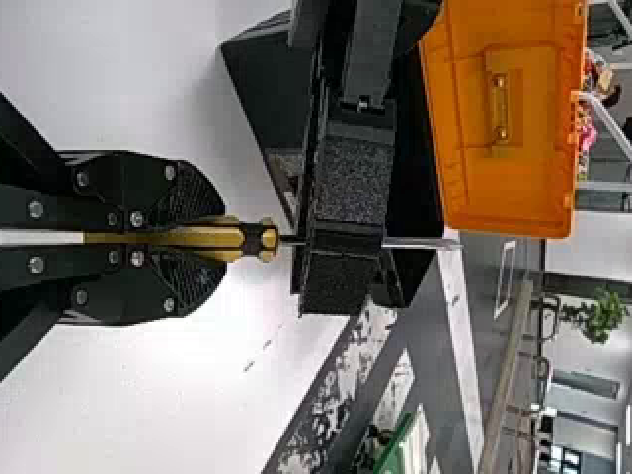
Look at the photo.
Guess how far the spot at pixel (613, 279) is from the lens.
It's roughly 946.8 cm from the lens.
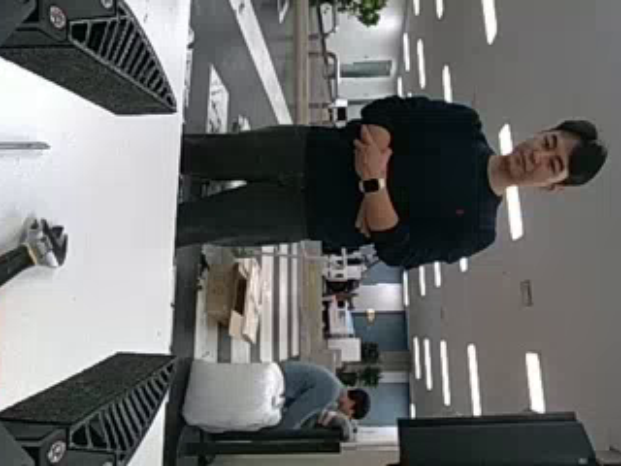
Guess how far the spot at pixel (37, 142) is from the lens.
It's roughly 39.7 cm from the lens.
